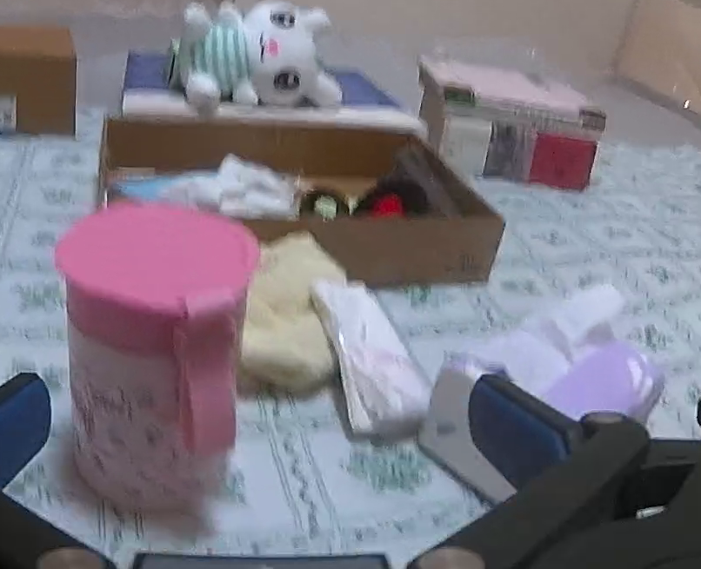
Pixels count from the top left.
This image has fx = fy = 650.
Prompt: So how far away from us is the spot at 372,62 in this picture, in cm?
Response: 125.9 cm

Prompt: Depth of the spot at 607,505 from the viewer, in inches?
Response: 3.3 in

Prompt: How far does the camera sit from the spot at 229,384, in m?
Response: 0.270 m

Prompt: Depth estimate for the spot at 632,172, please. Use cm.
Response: 96.8 cm

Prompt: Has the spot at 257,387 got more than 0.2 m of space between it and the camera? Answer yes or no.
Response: yes

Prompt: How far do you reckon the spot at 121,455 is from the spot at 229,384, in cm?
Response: 7.0 cm

